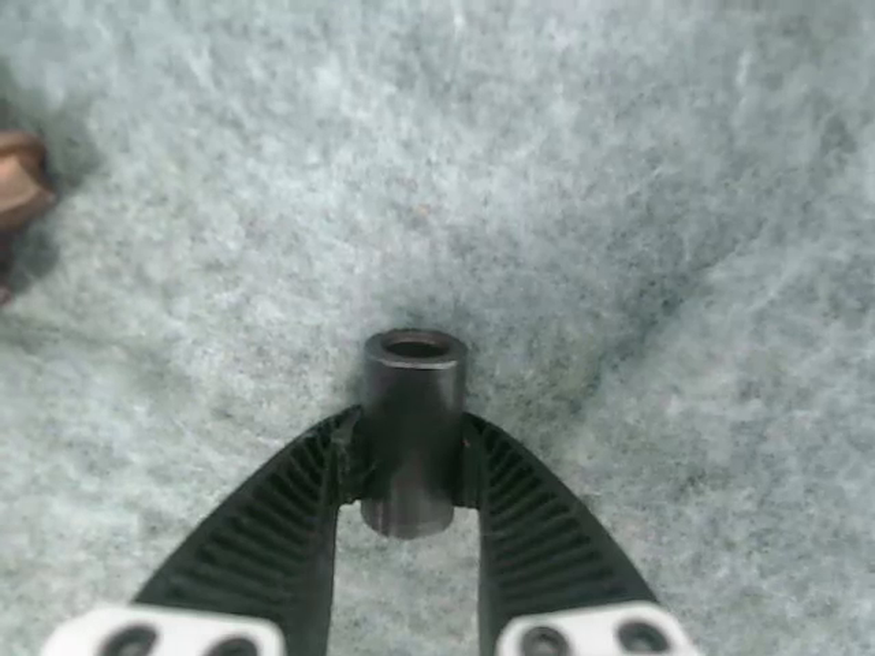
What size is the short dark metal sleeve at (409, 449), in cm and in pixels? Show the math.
True size ~ 3.7 cm
Edge pixels: (404, 538), (417, 330)
Size in pixels = sqrt((417 - 404)**2 + (538 - 330)**2) = 208 px
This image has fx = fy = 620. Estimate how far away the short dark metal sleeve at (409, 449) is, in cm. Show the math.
Depth = focal length * true size / size in pixels = 620 * 3.7 / 208 = 11.0 cm
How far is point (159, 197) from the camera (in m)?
0.107
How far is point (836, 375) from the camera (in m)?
0.118
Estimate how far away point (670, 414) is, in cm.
12.0
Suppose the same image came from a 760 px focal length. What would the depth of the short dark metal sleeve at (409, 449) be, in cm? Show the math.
Depth = focal length * true size / size in pixels = 760 * 3.7 / 208 = 13.5 cm
